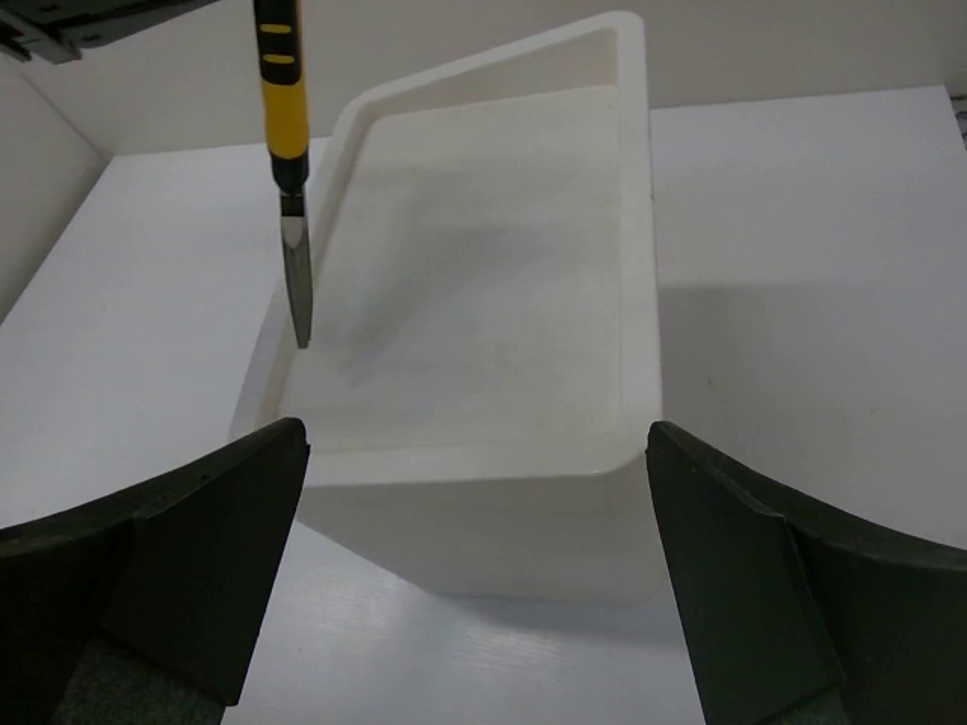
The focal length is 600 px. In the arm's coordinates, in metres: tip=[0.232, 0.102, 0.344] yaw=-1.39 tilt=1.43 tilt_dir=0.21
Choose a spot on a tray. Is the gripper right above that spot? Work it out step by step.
Tray: at (499, 287)
Going straight down, the gripper lands at: (607, 623)
Offset right in the image ≈ -0.017 m
Offset up in the image ≈ 0.120 m
Image right, in the arm's axes = (cos(yaw), sin(yaw)) = (cos(-1.39), sin(-1.39)) = (0.180, -0.984)
Image up, in the arm's axes = (-sin(yaw), cos(yaw)) = (0.984, 0.180)
Move = offset right * image right + offset up * image up = -0.017 * (0.180, -0.984) + 0.120 * (0.984, 0.180) = (0.115, 0.038) m
Goal = tip + move = (0.232, 0.102) + (0.115, 0.038) = (0.347, 0.140) m
Distance to move = sqrt(0.115^2 + 0.038^2) = 0.121 m
Lined up (within 0.02 m)? 0.121 >= 0.02, so no
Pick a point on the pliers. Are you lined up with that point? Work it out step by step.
Pliers: at (284, 136)
Going straight down, the gripper lands at: (607, 623)
Offset right in the image ≈ -0.063 m
Offset up in the image ≈ 0.109 m
Image right, in the arm's axes = (cos(yaw), sin(yaw)) = (cos(-1.39), sin(-1.39)) = (0.180, -0.984)
Image up, in the arm's axes = (-sin(yaw), cos(yaw)) = (0.984, 0.180)
Move = offset right * image right + offset up * image up = -0.063 * (0.180, -0.984) + 0.109 * (0.984, 0.180) = (0.096, 0.082) m
Goal = tip + move = (0.232, 0.102) + (0.096, 0.082) = (0.328, 0.184) m
Distance to move = sqrt(0.096^2 + 0.082^2) = 0.126 m
Lined up (within 0.02 m)? 0.126 >= 0.02, so no
